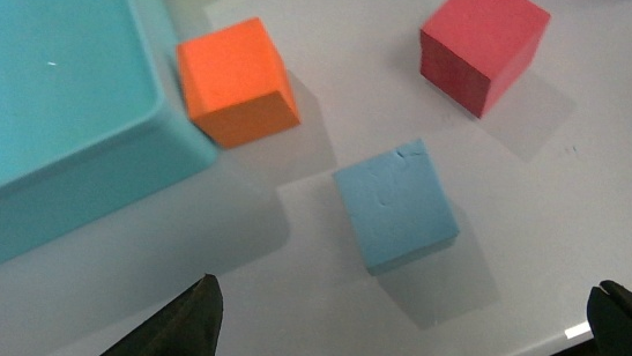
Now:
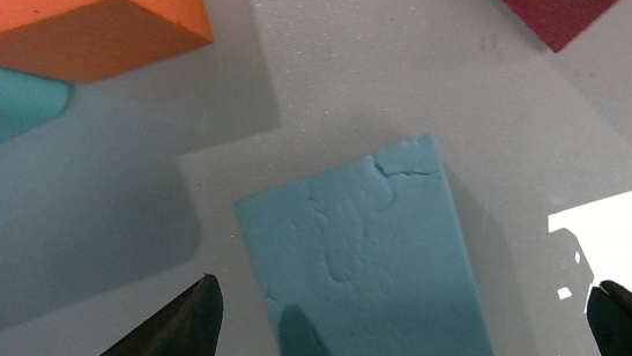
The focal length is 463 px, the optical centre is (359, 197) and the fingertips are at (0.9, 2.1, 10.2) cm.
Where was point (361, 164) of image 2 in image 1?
[391, 152]
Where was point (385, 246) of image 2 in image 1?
[404, 187]
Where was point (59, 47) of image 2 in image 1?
[236, 120]
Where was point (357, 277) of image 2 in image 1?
[392, 202]
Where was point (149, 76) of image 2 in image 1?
[263, 144]
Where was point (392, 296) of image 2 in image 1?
[409, 208]
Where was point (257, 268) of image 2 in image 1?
[345, 203]
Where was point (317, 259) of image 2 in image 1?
[373, 196]
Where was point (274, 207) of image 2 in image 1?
[352, 174]
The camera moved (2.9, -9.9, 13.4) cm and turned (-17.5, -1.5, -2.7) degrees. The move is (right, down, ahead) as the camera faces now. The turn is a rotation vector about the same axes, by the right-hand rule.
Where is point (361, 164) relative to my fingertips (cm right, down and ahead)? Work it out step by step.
In image 1: (391, 152)
Lens distortion: small
Corrected for the turn = (391, 152) rotated by (17.5, 1.5, 2.7) degrees = (412, 2)
Shift in y = 2 - 164 = -162 px
Pixels from centre = 2 - 197 = -195 px
Depth = (focal length × move down - pixels from centre × move ahead) / shift = (463 × (-9.9) - (-195) × 13.4) / (-162) = (-4583.7 - (-2613)) / (-162) = -1970.7 / (-162) = 12.2 cm
Right of the camera = (x - centre x) × depth / focal length = (361 - 359) × 12.2 / 463 = 0.1 cm
Down from the camera = (y - centre y) × depth / focal length = (164 - 197) × 12.2 / 463 = -0.9 cm
Offset = (right, down, depth) - fingertips = (0.1, -0.9, 12.2) - (0.9, 2.1, 10.2) = (-0.8, -3.0, 2.0) cm
Between the fingers? no
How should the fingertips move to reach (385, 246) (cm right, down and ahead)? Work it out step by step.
In image 1: (404, 187)
Lens distortion: small
Corrected for the turn = (404, 187) rotated by (17.5, 1.5, 2.7) degrees = (423, 42)
Shift in y = 42 - 246 = -204 px
Pixels from centre = 42 - 197 = -155 px
Depth = (focal length × move down - pixels from centre × move ahead) / shift = (463 × (-9.9) - (-155) × 13.4) / (-204) = (-4583.7 - (-2077)) / (-204) = -2506.7 / (-204) = 12.3 cm
Right of the camera = (x - centre x) × depth / focal length = (385 - 359) × 12.3 / 463 = 0.7 cm
Down from the camera = (y - centre y) × depth / focal length = (246 - 197) × 12.3 / 463 = 1.3 cm
Offset = (right, down, depth) - fingertips = (0.7, 1.3, 12.3) - (0.9, 2.1, 10.2) = (-0.2, -0.8, 2.1) cm
Between the fingers? no
